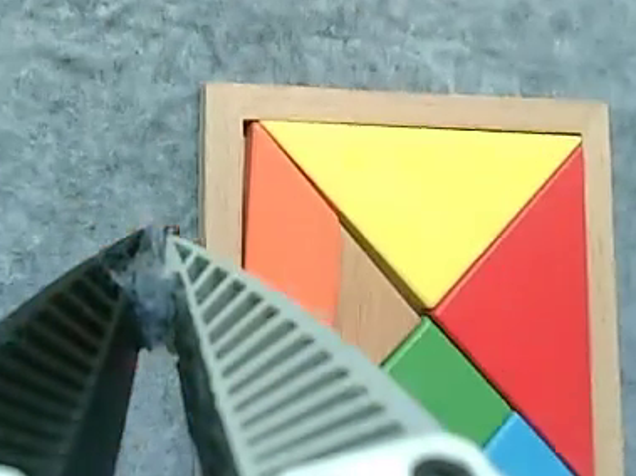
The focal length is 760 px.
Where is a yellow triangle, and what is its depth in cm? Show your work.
Location: (428, 196)
Opposite edges: (413, 293), (421, 127)
Apparent size = √((421 − 413)² + (293 − 127)²) = 166 px
Physical size ≈ 4.5 cm
Distance from the camera = focal length × physical size / apparent size = 760 × 4.5 / 166 = 20.6 cm
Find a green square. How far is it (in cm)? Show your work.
Location: (428, 366)
Opposite edges: (405, 342), (494, 431)
Apparent size = √((494 − 405)² + (431 − 342)²) = 126 px
Physical size ≈ 3.4 cm
Distance from the camera = focal length × physical size / apparent size = 760 × 3.4 / 126 = 20.5 cm
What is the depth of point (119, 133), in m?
0.199
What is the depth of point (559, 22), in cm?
22.9
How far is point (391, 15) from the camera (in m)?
0.218
